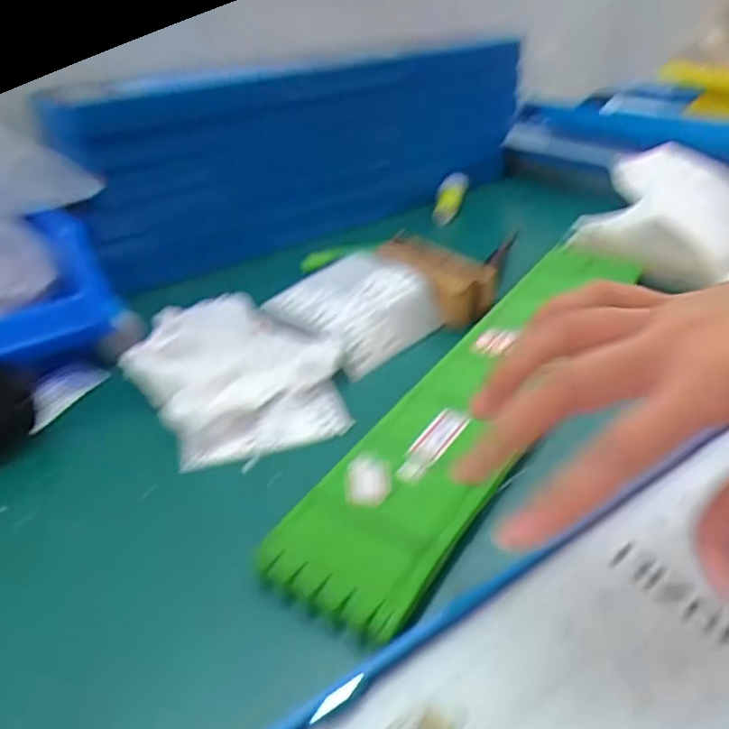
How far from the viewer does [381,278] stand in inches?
16.33

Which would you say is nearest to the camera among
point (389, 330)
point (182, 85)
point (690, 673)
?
point (690, 673)

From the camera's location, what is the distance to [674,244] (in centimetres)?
46.8

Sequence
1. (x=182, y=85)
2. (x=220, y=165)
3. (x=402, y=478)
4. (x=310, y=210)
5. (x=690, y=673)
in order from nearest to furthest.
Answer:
(x=690, y=673)
(x=402, y=478)
(x=182, y=85)
(x=220, y=165)
(x=310, y=210)

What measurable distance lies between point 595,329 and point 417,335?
189 millimetres

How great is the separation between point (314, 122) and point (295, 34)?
0.353m

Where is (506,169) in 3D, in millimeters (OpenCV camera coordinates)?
(154, -211, 667)

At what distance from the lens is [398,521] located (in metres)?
0.255

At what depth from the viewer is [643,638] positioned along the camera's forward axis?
21.8cm

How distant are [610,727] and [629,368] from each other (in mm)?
112

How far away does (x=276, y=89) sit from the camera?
18.27 inches

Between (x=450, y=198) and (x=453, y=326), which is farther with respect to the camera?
(x=450, y=198)

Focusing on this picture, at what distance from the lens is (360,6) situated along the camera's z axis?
0.627 m

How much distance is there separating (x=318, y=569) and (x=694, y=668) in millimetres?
134

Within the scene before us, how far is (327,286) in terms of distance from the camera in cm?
41.4

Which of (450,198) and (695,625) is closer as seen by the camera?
(695,625)

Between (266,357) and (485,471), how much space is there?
0.191 meters

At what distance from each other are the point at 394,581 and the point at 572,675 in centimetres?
6.7

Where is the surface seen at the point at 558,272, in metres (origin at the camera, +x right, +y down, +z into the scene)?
(0.143, -0.068, 0.456)

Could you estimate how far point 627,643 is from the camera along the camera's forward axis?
0.216 m

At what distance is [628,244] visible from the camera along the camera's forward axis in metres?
0.477

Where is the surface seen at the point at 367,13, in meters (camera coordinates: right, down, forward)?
(0.003, -0.367, 0.644)

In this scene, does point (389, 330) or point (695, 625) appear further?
point (389, 330)
